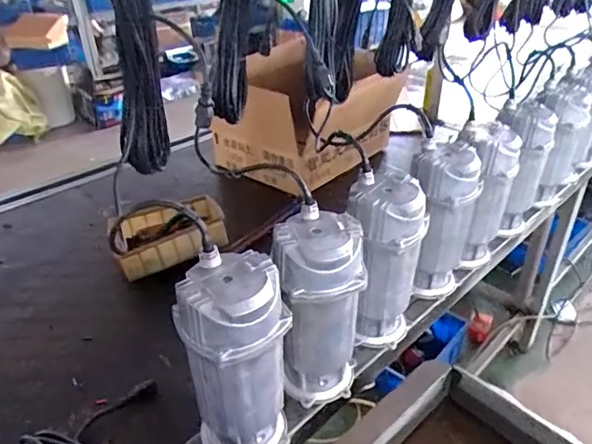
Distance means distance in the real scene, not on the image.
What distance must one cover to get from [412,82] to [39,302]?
5.632 feet

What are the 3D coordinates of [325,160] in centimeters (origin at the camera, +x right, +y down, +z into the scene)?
(8.7, -18.0, 146.7)

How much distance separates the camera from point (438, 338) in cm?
197.6

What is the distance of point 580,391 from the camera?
177.7 centimetres

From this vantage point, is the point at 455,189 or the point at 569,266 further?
the point at 569,266

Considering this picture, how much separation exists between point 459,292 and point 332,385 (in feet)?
1.349

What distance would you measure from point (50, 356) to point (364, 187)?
2.247ft

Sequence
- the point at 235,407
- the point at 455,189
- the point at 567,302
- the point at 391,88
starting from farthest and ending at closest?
the point at 567,302, the point at 391,88, the point at 455,189, the point at 235,407

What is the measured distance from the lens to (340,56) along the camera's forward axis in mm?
1068

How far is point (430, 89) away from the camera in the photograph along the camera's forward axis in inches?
74.15

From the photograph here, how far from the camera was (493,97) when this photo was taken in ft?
5.428

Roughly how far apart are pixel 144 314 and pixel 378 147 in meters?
0.948

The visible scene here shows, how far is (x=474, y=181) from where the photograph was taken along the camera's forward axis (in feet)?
2.915

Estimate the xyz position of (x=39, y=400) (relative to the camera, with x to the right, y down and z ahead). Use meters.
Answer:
(-0.420, 0.292, 0.818)

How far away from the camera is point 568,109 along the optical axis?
1.170 m

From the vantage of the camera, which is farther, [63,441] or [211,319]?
[63,441]

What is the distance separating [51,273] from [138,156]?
1.336ft

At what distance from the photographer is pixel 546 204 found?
1.323 metres

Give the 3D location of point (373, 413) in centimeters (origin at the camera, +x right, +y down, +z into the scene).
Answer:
(12.3, 30.5, 79.5)

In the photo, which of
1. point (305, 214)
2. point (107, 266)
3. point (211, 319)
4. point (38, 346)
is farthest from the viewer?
point (107, 266)

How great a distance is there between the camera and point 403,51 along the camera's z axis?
131.2 centimetres

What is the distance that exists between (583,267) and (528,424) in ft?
5.520

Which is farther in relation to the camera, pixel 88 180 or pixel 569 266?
pixel 569 266
